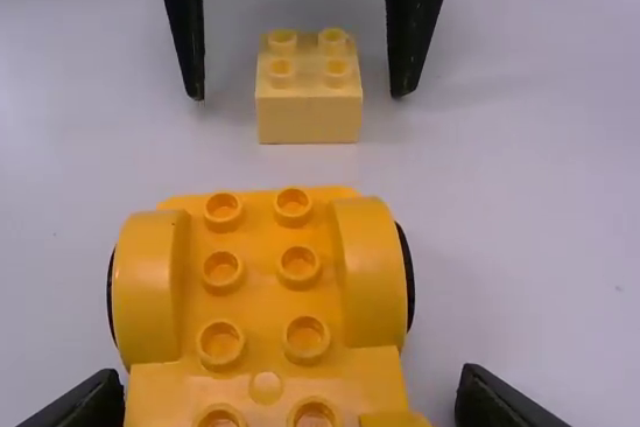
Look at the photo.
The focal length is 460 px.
**Question:** From fingertips to the block at pixel <308, 81>, what's the distance? Use cm. Just the number.
**Answer:** 9.0

